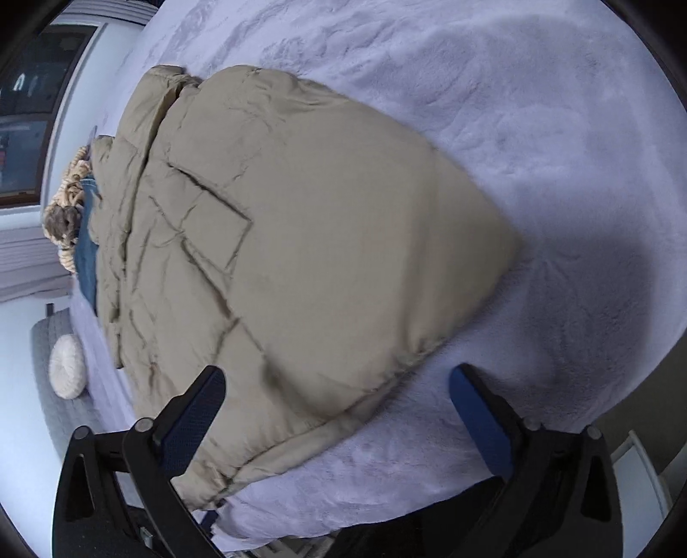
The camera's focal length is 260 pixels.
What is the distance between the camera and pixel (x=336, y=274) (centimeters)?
10.1 cm
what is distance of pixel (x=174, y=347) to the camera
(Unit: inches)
7.1 in
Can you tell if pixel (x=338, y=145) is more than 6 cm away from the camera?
yes
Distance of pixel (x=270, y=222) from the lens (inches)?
4.6 in
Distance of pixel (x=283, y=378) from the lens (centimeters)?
12.2 cm
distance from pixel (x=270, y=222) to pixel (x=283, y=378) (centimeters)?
7.5 cm
